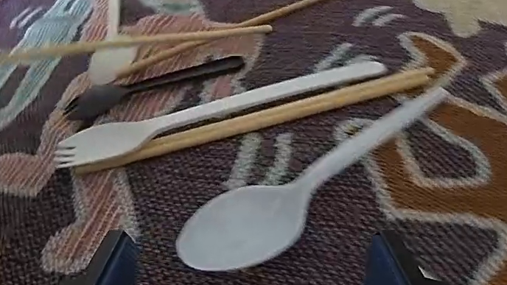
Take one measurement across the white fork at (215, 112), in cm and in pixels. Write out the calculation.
Physical span ≈ 18.9 cm
Edge pixels: (55, 155), (386, 67)
Span in pixels = √((386 - 55)² + (155 - 67)²) = 342 px
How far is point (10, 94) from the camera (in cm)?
29.0
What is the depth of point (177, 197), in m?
0.203
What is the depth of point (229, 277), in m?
0.169
